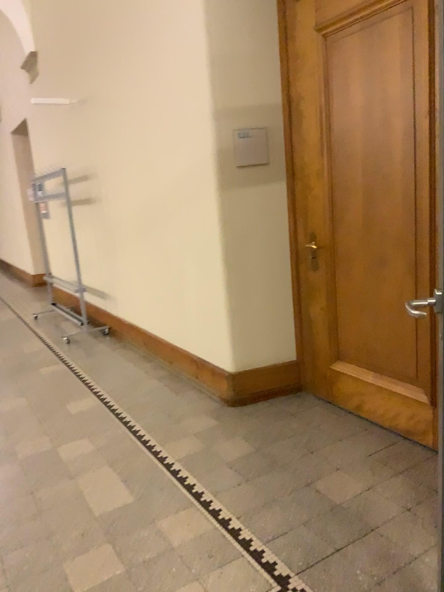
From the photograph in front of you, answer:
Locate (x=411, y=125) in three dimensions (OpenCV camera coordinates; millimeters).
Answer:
(874, -755, 2258)

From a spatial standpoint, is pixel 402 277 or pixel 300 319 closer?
pixel 402 277

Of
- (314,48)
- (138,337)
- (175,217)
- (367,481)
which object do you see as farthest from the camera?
(138,337)

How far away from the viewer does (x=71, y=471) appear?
2613 mm

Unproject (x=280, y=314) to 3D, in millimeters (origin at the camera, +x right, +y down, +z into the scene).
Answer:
(389, 165, 3254)

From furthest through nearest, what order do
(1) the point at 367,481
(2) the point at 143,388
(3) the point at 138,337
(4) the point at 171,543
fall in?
1. (3) the point at 138,337
2. (2) the point at 143,388
3. (1) the point at 367,481
4. (4) the point at 171,543

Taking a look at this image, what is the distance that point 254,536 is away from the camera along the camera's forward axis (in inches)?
78.7

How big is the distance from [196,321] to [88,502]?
1436 mm

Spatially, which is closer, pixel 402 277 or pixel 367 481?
pixel 367 481

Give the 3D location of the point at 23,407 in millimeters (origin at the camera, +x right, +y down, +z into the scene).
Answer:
(-1416, 841, 3523)

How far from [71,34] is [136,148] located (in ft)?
5.66

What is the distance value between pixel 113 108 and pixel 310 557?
142 inches

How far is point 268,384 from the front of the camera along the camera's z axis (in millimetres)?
3266

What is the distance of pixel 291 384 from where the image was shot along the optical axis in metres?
3.33

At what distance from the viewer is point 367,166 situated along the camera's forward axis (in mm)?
2529

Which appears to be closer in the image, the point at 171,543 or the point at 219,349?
the point at 171,543

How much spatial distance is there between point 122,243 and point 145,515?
9.01 feet

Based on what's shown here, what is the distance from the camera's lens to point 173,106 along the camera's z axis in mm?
3254

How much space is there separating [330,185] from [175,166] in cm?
111

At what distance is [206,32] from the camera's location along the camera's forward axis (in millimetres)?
2834

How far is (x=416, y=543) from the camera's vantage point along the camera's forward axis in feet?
6.20

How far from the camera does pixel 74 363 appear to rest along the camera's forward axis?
174 inches

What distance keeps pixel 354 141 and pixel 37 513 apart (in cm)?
240
